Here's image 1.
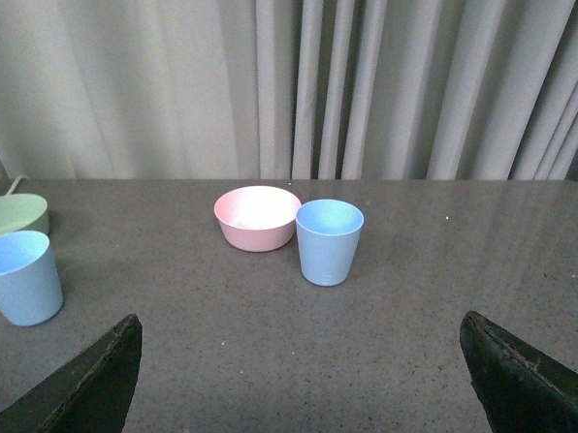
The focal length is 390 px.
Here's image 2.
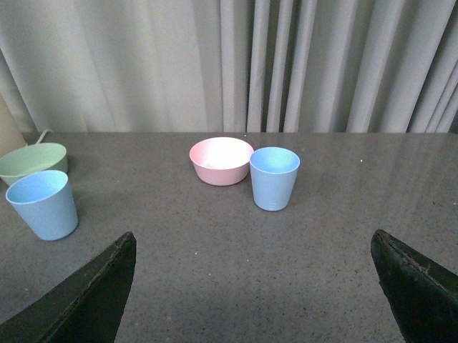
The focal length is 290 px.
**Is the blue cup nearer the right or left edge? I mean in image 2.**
left

